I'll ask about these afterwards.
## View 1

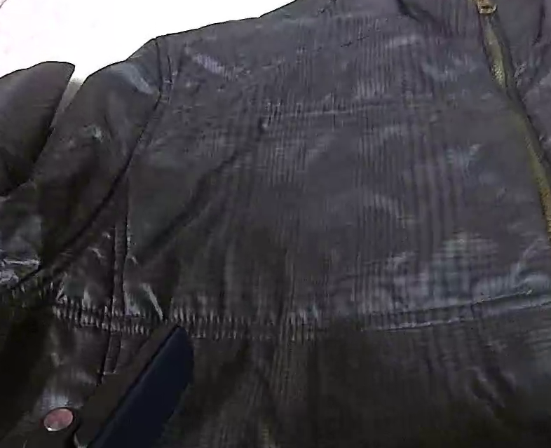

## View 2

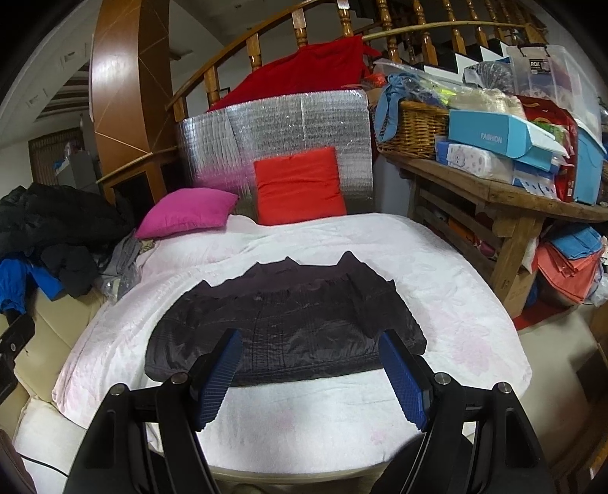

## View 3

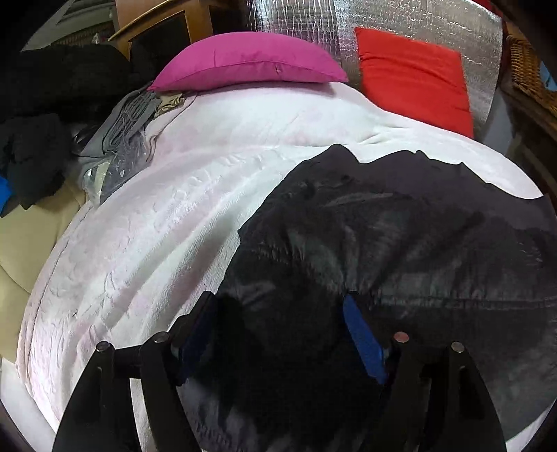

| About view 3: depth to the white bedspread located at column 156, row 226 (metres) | 0.235 |
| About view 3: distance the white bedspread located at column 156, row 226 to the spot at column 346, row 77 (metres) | 0.385 |
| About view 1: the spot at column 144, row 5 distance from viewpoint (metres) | 0.400 |
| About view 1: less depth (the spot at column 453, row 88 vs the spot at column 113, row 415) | spot at column 113, row 415 |
